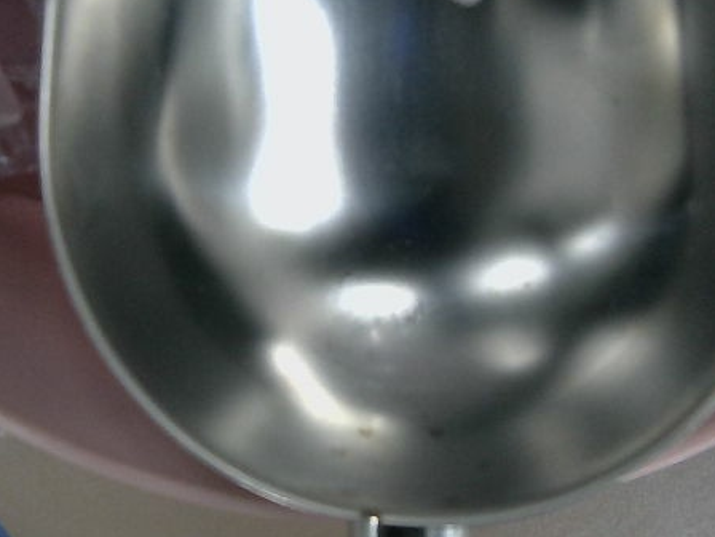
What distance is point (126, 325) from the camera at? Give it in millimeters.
Estimated at 108mm.
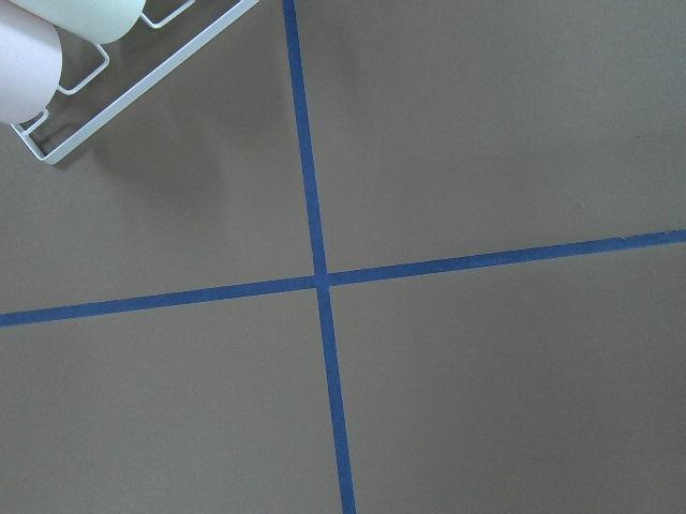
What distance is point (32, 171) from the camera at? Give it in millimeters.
Estimated at 400mm.
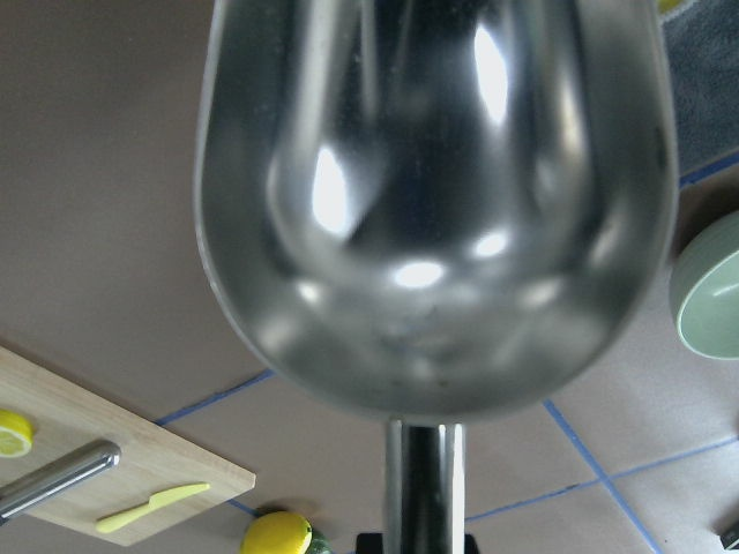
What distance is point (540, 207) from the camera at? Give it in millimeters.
Estimated at 111mm.
